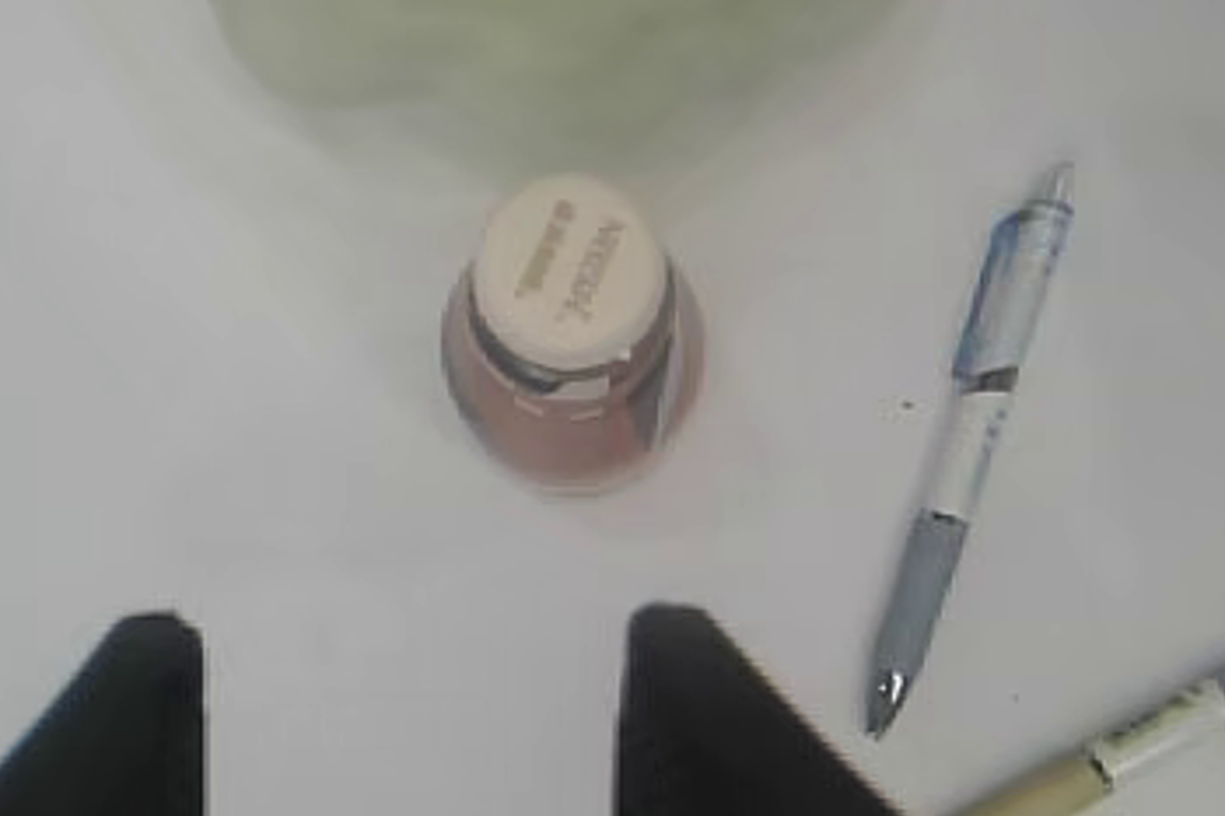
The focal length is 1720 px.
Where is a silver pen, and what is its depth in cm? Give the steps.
Pixel: (1030, 236)
Edge pixels: (865, 723), (1052, 169)
Span in the image = sqrt((1052 - 865)**2 + (723 - 169)**2) = 585 px
Actual span ~ 14.6 cm
Depth = focal length * actual span / span in the image = 1720 * 14.6 / 585 = 42.9 cm
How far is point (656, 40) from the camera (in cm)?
45.4
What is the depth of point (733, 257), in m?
0.44
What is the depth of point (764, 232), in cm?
44.3
